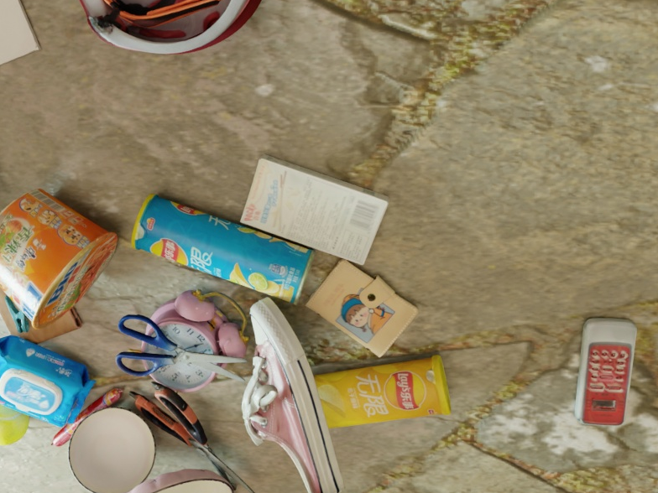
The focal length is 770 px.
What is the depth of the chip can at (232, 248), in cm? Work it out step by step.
Opposite edges: (136, 218), (306, 276)
True size across the line of sight ≈ 21.5 cm
Apparent size = √((306 − 136)² + (276 − 218)²) = 180 px
Distance from the camera = focal length × true size / apparent size = 770 × 21.5 / 180 = 92.0 cm
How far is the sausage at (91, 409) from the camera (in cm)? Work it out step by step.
Opposite edges: (52, 444), (123, 388)
True size across the line of sight ≈ 12.7 cm
Apparent size = √((123 − 52)² + (444 − 388)²) = 90 px
Distance from the camera = focal length × true size / apparent size = 770 × 12.7 / 90 = 108.7 cm
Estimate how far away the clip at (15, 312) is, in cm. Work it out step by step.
Opposite edges: (7, 295), (22, 333)
True size across the line of sight ≈ 5.5 cm
Apparent size = √((22 − 7)² + (333 − 295)²) = 41 px
Distance from the camera = focal length × true size / apparent size = 770 × 5.5 / 41 = 103.3 cm
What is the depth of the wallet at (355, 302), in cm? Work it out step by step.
Opposite edges: (325, 278), (402, 332)
True size across the line of sight ≈ 11.4 cm
Apparent size = √((402 − 325)² + (332 − 278)²) = 94 px
Distance from the camera = focal length × true size / apparent size = 770 × 11.4 / 94 = 93.4 cm
